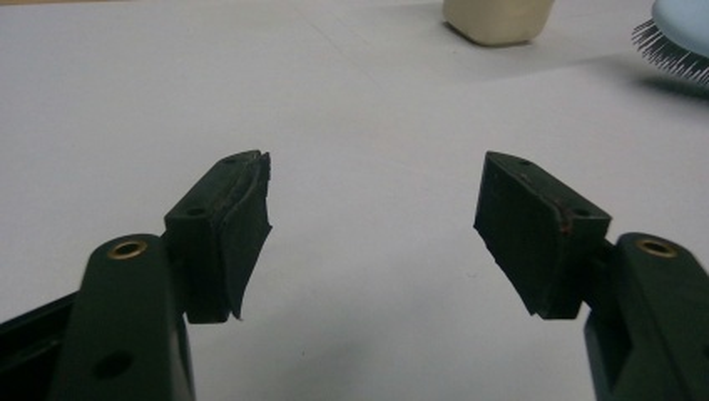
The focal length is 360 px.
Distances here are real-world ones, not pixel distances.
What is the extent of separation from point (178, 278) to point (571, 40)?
43.6cm

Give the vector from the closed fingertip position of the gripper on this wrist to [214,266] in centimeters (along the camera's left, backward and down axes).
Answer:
(3.4, 3.2, 1.8)

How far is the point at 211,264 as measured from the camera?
2.98 inches

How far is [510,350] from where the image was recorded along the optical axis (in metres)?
0.135

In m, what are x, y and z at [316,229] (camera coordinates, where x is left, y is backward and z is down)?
(0.018, -0.168, 0.013)

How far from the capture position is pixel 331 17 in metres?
0.364

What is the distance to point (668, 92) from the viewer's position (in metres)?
0.305

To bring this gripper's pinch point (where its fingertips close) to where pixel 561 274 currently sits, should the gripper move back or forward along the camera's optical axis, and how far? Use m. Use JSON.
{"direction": "back", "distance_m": 0.029}

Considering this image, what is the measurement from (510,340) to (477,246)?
0.045m

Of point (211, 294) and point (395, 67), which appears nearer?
point (211, 294)

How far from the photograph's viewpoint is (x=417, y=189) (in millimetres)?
194

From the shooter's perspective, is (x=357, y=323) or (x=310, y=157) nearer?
(x=357, y=323)

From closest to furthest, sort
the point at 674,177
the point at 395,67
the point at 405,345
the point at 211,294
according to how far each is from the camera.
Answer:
the point at 211,294, the point at 405,345, the point at 674,177, the point at 395,67

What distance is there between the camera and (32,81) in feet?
0.776

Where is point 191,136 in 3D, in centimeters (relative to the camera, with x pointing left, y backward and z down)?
(9.5, -21.0, -3.8)

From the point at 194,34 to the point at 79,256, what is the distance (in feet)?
0.771

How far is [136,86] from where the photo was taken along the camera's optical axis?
244mm

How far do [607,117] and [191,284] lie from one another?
30.2cm

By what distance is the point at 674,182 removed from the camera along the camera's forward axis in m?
0.218

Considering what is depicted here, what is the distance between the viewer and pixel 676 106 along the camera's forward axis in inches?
11.41

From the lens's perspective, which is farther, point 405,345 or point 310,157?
point 310,157

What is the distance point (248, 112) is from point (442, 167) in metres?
0.126

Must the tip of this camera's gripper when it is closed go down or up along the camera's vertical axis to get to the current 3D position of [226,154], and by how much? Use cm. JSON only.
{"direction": "up", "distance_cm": 2.1}

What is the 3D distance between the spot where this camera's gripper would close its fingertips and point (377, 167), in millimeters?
97

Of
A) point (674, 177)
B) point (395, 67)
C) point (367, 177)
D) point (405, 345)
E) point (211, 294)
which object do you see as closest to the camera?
point (211, 294)

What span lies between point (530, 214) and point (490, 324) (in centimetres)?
7.3

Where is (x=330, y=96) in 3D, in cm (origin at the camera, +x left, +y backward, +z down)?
(1.7, -25.5, -7.4)
